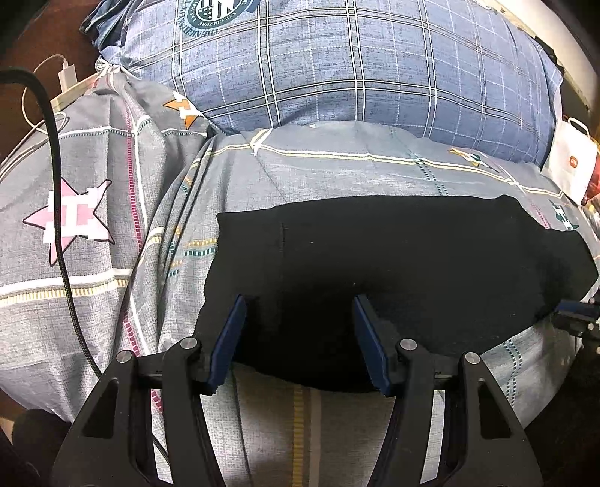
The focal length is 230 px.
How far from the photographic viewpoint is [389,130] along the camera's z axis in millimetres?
346

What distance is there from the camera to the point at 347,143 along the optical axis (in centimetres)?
30.1

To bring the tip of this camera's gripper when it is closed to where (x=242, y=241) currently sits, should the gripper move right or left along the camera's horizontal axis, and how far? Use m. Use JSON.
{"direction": "left", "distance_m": 0.038}

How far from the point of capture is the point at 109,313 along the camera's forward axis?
0.125m

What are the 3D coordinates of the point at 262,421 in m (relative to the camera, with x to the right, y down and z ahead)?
(-0.022, 0.110, 0.113)

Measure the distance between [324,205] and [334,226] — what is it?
0.79 inches

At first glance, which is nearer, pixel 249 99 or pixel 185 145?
pixel 185 145

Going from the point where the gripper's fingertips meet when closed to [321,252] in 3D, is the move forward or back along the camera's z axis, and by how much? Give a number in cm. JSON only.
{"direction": "forward", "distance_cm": 1.9}

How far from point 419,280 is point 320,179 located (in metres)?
0.149

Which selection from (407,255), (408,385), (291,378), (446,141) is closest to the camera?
(408,385)

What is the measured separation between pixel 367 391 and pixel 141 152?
0.331 meters

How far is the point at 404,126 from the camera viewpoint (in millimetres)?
379

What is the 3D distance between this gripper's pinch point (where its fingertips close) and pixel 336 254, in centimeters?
4.3

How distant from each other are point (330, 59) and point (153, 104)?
29.9cm

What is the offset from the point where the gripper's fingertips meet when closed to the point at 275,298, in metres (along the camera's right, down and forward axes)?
(-0.013, -0.003, 0.005)

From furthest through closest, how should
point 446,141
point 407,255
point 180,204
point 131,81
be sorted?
point 446,141 → point 131,81 → point 180,204 → point 407,255

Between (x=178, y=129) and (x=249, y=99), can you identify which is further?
(x=249, y=99)

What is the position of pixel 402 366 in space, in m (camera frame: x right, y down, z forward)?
(0.037, 0.043, 0.067)

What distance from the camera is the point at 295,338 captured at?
0.410 ft

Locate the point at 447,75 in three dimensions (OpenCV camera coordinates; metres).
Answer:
(0.302, -0.342, 0.293)

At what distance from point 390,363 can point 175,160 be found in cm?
30.4

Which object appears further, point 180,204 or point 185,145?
point 185,145

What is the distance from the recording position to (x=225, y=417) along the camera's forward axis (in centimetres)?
11.2

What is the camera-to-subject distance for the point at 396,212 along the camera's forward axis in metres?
0.171

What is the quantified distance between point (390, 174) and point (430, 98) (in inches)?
10.40

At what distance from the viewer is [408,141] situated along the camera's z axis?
0.330 m

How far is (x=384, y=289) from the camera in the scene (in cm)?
13.7
